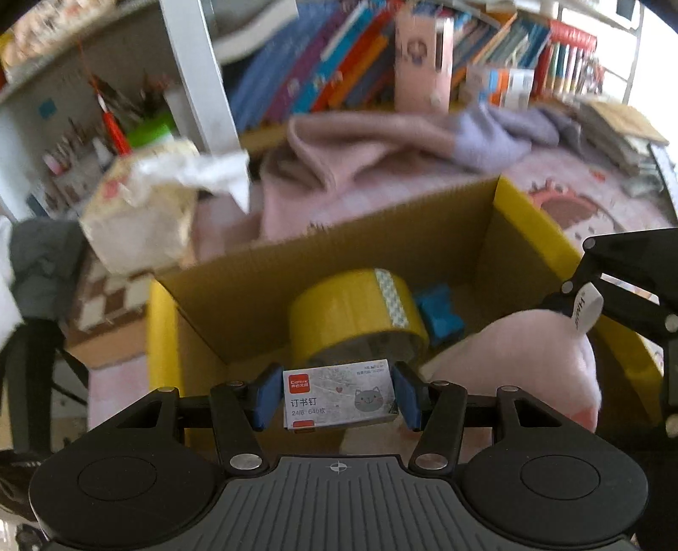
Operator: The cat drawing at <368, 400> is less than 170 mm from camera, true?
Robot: yes
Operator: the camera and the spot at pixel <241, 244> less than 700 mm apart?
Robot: yes
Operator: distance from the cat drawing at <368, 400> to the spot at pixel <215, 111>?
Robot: 354 mm
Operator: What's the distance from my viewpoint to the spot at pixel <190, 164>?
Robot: 233 mm
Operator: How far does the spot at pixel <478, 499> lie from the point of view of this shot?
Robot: 46 mm
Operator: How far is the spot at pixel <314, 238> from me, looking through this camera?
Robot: 176 mm
